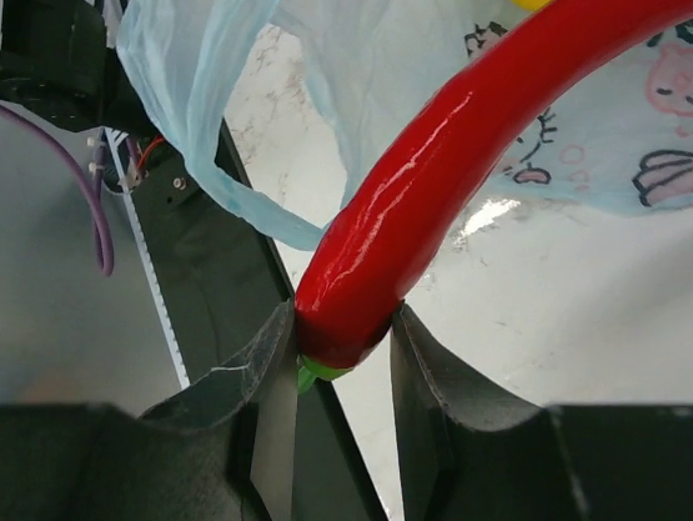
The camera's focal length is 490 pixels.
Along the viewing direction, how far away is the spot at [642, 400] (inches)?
9.8 in
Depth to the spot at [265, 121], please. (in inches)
15.4 in
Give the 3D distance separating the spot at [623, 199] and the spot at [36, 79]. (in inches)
14.4 in
